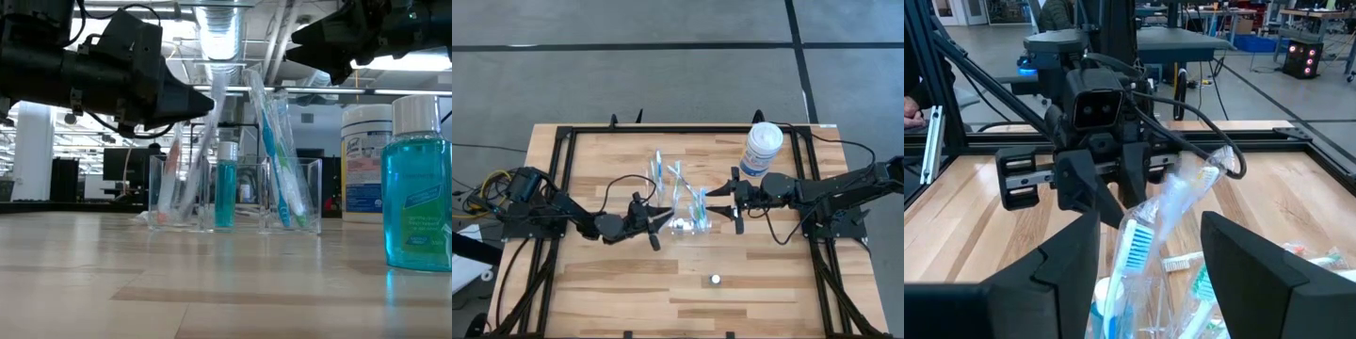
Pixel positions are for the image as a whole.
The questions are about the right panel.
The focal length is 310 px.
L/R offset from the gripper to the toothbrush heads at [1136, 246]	3mm left
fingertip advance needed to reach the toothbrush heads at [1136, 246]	51mm
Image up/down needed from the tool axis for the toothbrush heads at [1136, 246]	down
